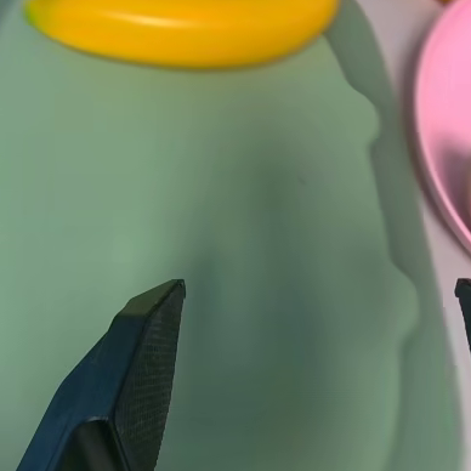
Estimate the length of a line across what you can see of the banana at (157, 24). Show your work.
Real span ≈ 14.8 cm
Edge pixels: (37, 28), (332, 19)
Apparent span = √((332 − 37)² + (28 − 19)²) = 295 px
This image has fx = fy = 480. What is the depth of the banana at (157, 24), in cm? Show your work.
Depth = focal length × real span ÷ apparent span = 480 × 14.8 ÷ 295 = 24.1 cm
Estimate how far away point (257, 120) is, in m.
0.247
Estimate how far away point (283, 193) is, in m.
0.237
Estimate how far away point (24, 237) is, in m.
0.204
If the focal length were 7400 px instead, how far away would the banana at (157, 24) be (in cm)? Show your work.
Depth = focal length × real span ÷ apparent span = 7400 × 14.8 ÷ 295 = 371.3 cm
